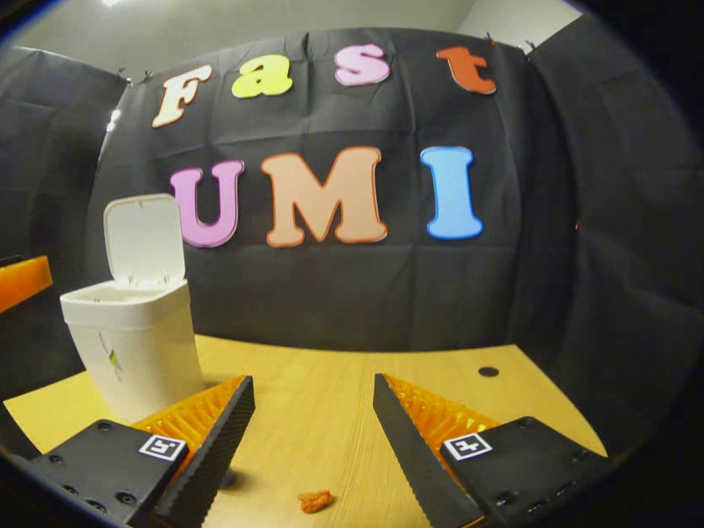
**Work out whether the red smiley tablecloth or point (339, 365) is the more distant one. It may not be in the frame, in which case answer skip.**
skip

**Find the bin. Give the pixel, then the depth in mm. It may not be in the frame, in which case answer skip.**
(135, 344), 290 mm

**please estimate depth for point (286, 443)**
359 mm

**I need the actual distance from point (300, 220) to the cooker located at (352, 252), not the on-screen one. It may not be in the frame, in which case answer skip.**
skip

**Depth of point (307, 197) from the viewer?**
790 mm

